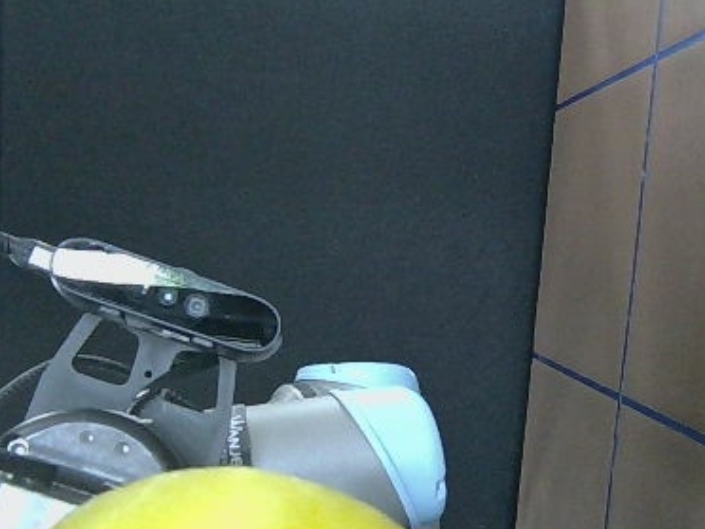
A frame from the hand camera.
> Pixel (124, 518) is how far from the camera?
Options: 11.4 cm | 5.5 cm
11.4 cm
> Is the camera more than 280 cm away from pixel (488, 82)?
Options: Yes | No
No
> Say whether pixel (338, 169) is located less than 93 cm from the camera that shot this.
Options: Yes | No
No
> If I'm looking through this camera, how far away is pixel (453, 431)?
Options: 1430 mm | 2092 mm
1430 mm
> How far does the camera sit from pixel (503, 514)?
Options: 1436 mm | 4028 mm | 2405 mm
1436 mm
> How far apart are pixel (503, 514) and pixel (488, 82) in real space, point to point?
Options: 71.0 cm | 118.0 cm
71.0 cm
